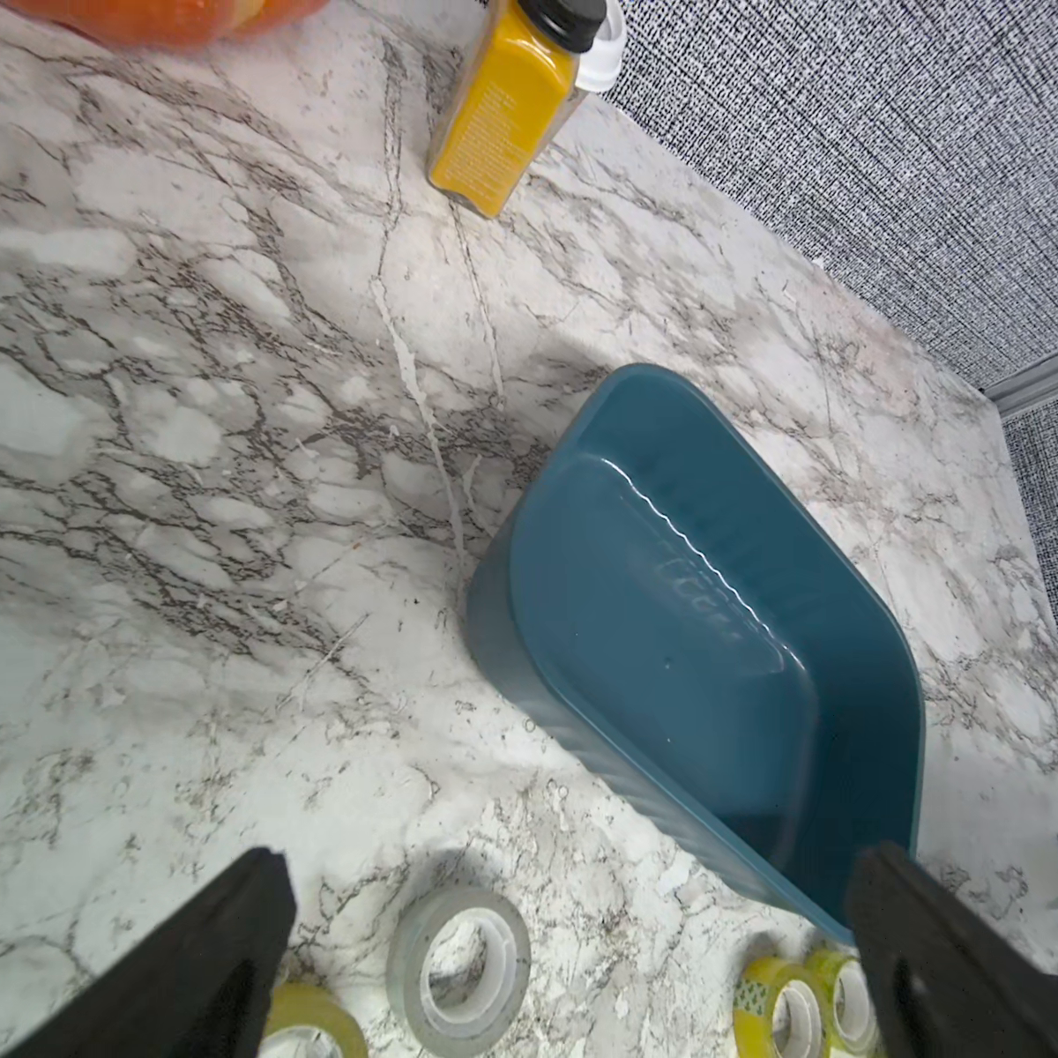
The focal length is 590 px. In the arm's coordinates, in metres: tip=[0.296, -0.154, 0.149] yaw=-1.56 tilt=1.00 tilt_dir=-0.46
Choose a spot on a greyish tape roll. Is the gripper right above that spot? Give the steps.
Greyish tape roll: pixel (468, 1019)
Where the gripper would land: (327, 834)
Offset right in the image ~ 0.049 m
Offset up in the image ~ -0.054 m
Image right, in the arm's axes = (cos(yaw), sin(yaw)) = (cos(-1.56), sin(-1.56)) = (0.011, -1.000)
Image up, in the arm's axes = (-sin(yaw), cos(yaw)) = (1.000, 0.011)
Move = offset right * image right + offset up * image up = 0.049 * (0.011, -1.000) + (-0.054) * (1.000, 0.011) = (-0.053, -0.050) m
New position = tip + move = (0.296, -0.154) + (-0.053, -0.050) = (0.243, -0.204) m
Length of the move = sqrt((-0.053)**2 + (-0.050)**2) = 0.073 m
Lined up (within 0.02 m)? 0.073 >= 0.02, so no
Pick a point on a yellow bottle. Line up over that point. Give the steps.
Yellow bottle: pixel (521, 71)
Where the gripper would land: (327, 834)
Offset right in the image ~ 0.022 m
Offset up in the image ~ 0.284 m
Image right, in the arm's axes = (cos(yaw), sin(yaw)) = (cos(-1.56), sin(-1.56)) = (0.011, -1.000)
Image up, in the arm's axes = (-sin(yaw), cos(yaw)) = (1.000, 0.011)
Move = offset right * image right + offset up * image up = 0.022 * (0.011, -1.000) + 0.284 * (1.000, 0.011) = (0.284, -0.019) m
New position = tip + move = (0.296, -0.154) + (0.284, -0.019) = (0.580, -0.173) m
Length of the move = sqrt(0.284**2 + (-0.019)**2) = 0.285 m
Lined up before moving (within 0.02 m)? 0.285 >= 0.02, so no
